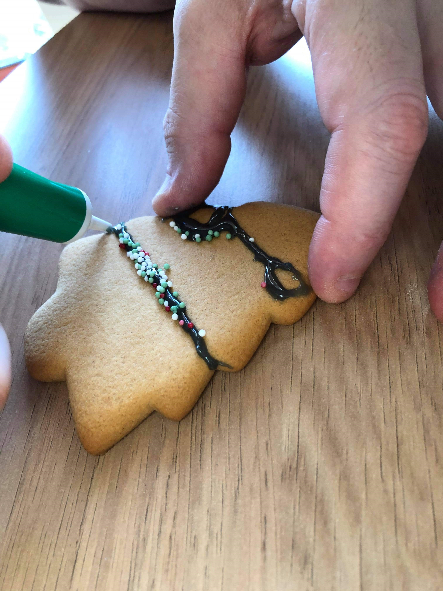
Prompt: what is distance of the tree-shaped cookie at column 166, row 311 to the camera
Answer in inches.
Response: 6.1 in

